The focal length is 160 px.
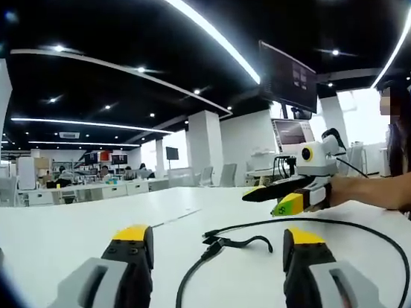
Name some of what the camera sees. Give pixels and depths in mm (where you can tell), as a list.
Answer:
- black charging cable (351,224)
- black Velcro strap (236,243): 238 mm
- white desk (62,238)

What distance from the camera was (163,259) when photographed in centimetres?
20.5

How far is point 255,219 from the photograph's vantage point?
0.349 meters

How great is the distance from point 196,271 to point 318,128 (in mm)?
4894

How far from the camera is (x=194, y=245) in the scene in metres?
0.255

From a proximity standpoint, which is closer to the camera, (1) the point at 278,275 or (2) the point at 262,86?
(1) the point at 278,275

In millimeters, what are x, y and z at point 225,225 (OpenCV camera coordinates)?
(47, 168, 345)

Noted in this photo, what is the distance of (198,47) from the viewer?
2.338 metres

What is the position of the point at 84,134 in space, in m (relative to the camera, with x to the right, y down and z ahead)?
(-4.870, -0.782, 4.902)

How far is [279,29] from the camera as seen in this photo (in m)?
1.760

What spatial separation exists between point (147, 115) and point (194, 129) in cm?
163.9

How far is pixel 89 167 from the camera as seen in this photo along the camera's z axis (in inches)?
150.08

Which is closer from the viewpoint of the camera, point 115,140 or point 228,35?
point 228,35

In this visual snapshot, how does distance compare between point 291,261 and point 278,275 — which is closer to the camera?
point 291,261

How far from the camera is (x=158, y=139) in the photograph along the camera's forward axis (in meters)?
6.312

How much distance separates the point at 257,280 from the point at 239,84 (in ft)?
13.221

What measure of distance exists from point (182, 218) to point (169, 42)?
2.698 metres

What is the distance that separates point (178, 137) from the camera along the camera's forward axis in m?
6.071
